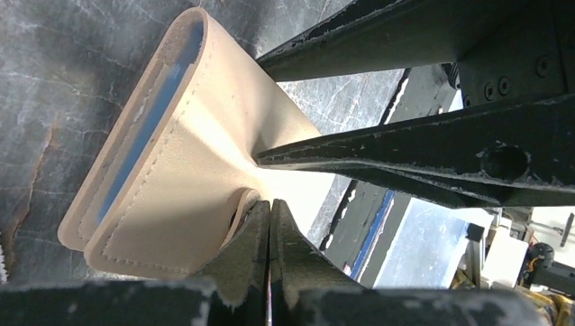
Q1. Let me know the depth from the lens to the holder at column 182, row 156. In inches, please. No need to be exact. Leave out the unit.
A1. 4

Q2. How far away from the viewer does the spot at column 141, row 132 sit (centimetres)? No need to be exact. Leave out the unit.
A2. 11

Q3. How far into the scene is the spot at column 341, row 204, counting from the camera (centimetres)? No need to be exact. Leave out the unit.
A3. 25

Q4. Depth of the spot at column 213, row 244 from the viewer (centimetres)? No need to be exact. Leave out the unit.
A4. 13

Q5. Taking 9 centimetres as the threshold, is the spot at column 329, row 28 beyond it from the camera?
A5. Yes.

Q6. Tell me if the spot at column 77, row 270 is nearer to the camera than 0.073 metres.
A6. No.

